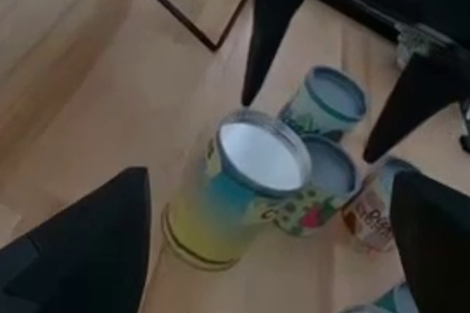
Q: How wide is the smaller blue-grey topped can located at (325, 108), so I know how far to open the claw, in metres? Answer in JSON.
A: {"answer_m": 0.055}
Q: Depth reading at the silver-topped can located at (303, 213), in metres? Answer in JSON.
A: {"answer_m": 0.443}
